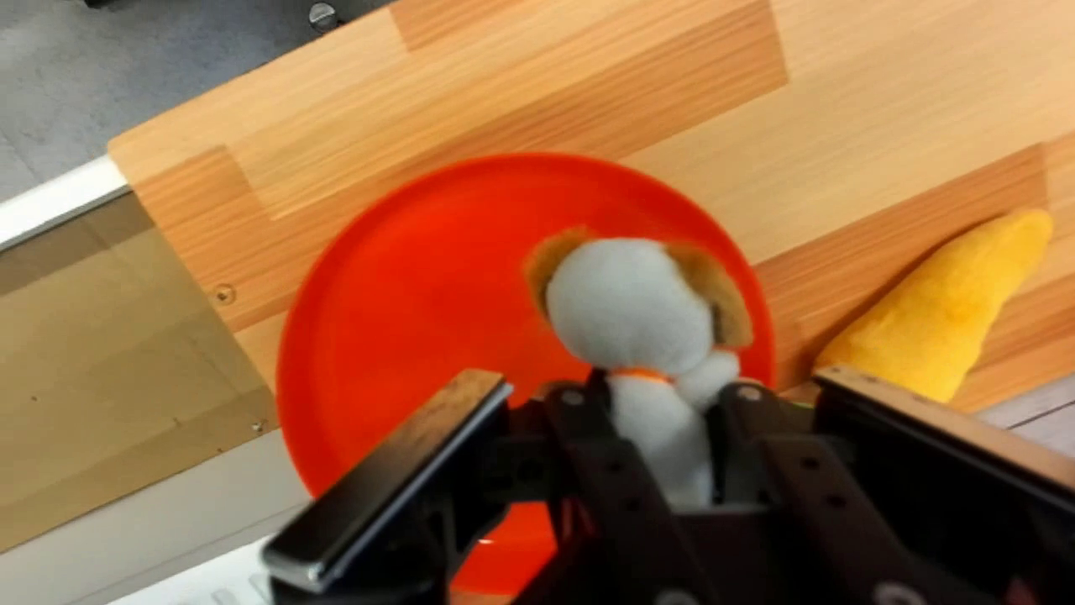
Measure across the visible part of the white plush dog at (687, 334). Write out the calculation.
Real size ≈ 4.0 cm
Opposite edges: (608, 384), (741, 300)
Apparent size = √((741 − 608)² + (384 − 300)²) = 157 px
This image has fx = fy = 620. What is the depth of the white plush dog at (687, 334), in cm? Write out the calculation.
Distance = focal length × real size / apparent size = 620 × 4.0 / 157 = 15.8 cm
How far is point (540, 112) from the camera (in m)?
0.210
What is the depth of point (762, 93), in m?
0.215
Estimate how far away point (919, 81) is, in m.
0.218
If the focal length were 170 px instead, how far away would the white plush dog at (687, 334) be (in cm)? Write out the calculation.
Distance = focal length × real size / apparent size = 170 × 4.0 / 157 = 4.3 cm
